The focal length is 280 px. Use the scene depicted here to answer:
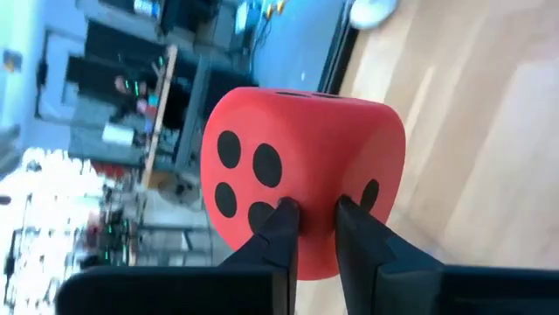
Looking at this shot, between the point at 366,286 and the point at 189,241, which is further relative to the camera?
the point at 189,241

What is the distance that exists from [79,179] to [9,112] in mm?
1042

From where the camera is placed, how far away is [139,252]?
3035 mm

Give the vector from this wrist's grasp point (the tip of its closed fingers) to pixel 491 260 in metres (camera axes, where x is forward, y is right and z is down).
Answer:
(0.140, 0.176, 0.070)

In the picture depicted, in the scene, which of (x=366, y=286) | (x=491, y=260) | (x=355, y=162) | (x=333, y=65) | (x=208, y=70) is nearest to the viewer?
(x=366, y=286)

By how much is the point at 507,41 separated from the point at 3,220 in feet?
14.470

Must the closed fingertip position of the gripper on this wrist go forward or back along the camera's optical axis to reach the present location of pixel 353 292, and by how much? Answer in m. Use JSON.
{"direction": "back", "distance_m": 0.035}

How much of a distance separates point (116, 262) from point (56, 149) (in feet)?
5.532

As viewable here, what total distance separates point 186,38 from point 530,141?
3.764 m

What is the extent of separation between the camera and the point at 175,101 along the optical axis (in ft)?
10.248

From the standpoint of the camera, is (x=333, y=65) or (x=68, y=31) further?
(x=68, y=31)

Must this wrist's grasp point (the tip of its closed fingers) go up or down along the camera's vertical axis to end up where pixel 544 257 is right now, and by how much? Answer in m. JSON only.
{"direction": "down", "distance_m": 0.058}

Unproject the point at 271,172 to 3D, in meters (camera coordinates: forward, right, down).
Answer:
(0.108, -0.004, 0.005)

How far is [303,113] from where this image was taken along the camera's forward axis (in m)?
0.102

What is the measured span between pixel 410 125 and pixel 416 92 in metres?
0.041

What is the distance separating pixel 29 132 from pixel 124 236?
175.4 centimetres

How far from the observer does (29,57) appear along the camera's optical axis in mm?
3158

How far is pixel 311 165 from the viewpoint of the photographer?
97 mm

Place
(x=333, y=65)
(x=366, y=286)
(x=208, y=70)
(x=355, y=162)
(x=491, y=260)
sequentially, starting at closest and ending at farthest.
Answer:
(x=366, y=286)
(x=355, y=162)
(x=491, y=260)
(x=333, y=65)
(x=208, y=70)

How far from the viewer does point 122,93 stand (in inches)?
137.74

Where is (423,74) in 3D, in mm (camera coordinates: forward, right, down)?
(333, 167, -101)

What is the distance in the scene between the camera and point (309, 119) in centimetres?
10.1

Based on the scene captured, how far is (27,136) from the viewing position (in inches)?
133.04

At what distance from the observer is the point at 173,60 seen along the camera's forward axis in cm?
302.9

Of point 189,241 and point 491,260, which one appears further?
point 189,241

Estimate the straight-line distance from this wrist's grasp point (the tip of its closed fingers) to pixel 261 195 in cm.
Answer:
1.9

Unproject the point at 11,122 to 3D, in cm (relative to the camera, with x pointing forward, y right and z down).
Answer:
(328.6, -317.2, -44.8)
